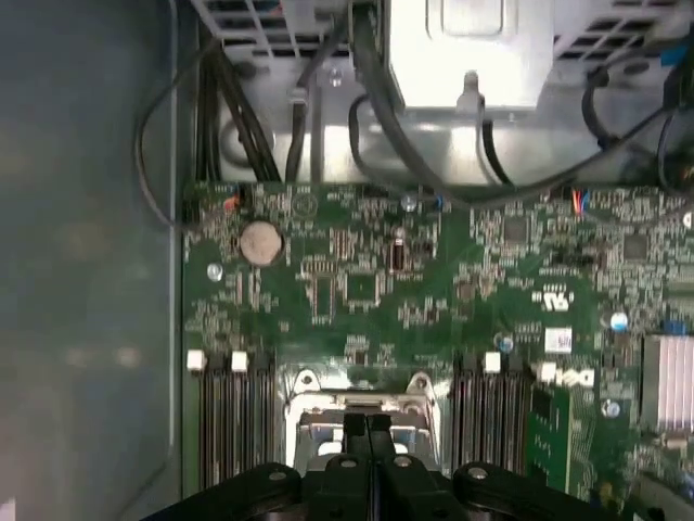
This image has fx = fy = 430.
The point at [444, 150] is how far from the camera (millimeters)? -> around 221 mm
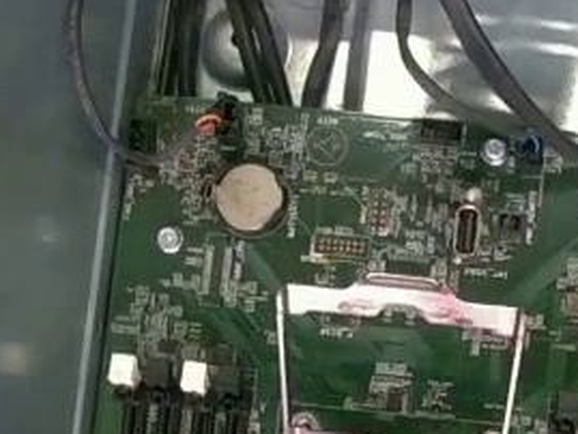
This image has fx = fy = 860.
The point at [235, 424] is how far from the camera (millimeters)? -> around 251 mm
